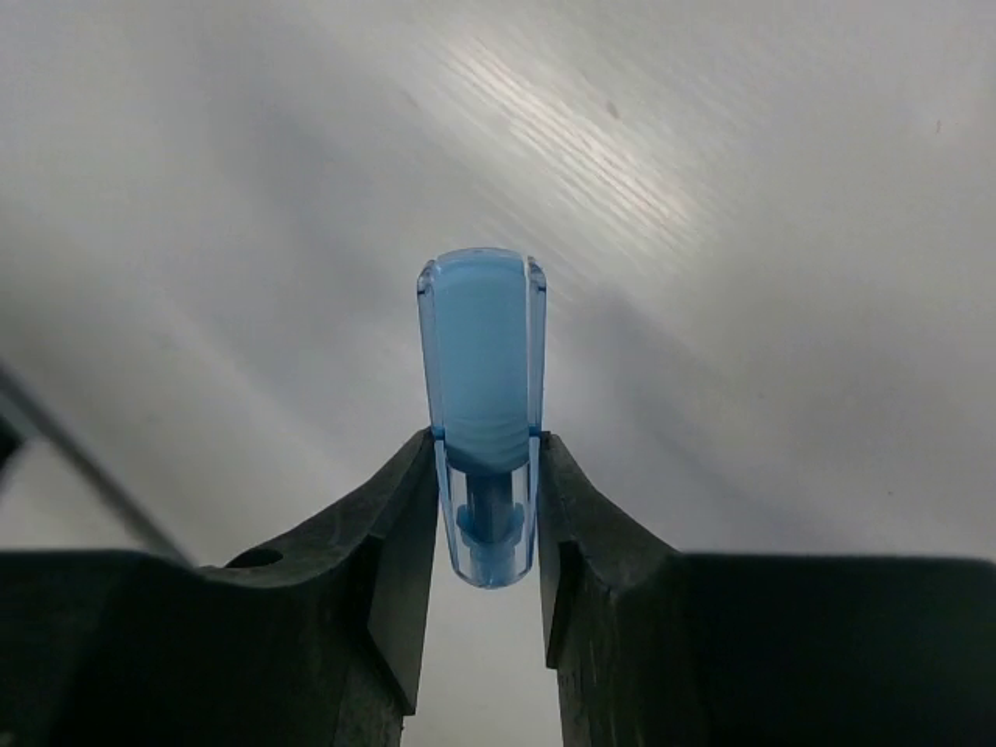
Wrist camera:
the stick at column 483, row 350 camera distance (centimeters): 12.3
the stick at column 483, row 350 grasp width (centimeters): 2.4
